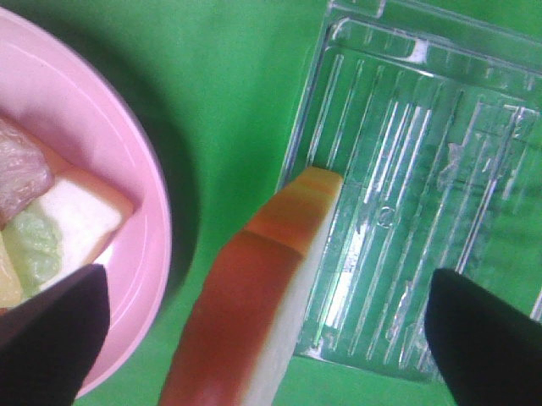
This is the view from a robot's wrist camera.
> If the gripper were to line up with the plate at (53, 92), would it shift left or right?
left
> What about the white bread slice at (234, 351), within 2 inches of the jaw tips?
Yep.
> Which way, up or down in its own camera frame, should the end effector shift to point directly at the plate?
up
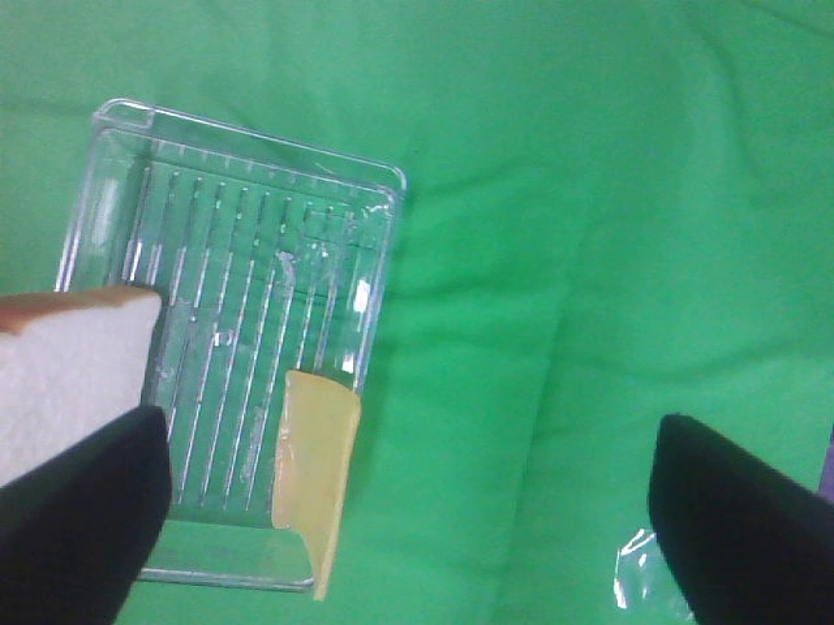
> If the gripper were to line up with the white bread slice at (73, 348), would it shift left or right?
left
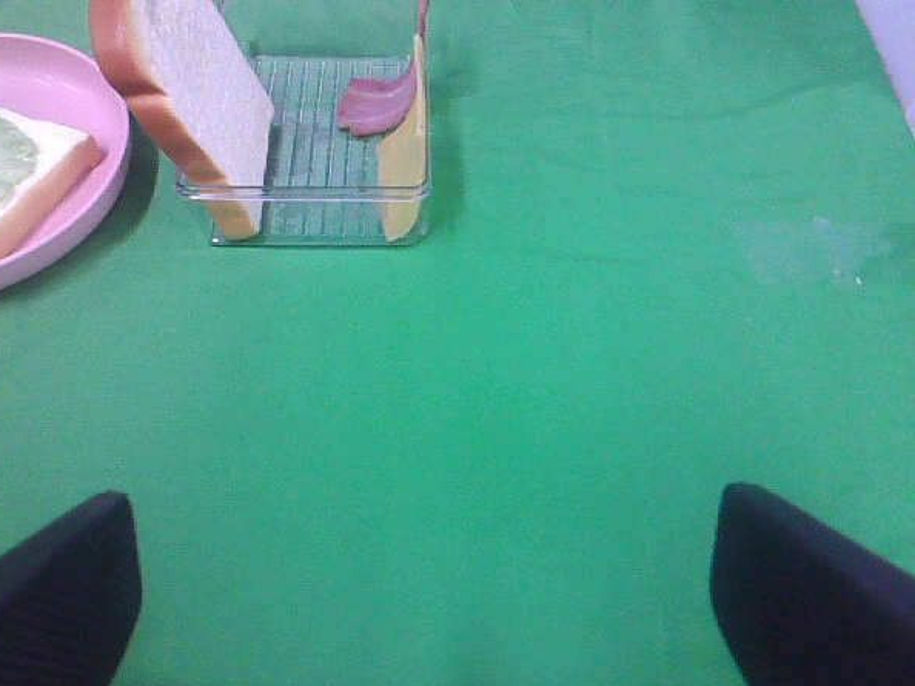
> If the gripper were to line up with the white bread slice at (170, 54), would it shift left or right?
left
